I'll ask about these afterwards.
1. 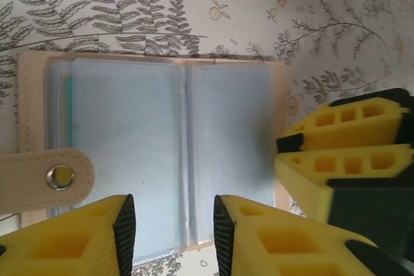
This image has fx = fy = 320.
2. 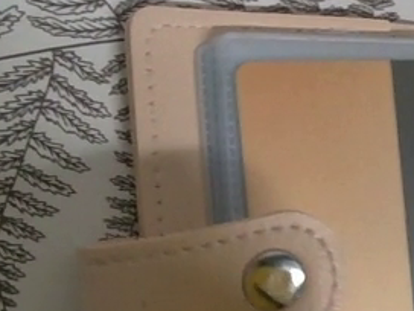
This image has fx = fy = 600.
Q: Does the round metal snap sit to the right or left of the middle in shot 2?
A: Right.
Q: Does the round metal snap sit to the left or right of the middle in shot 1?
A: Left.
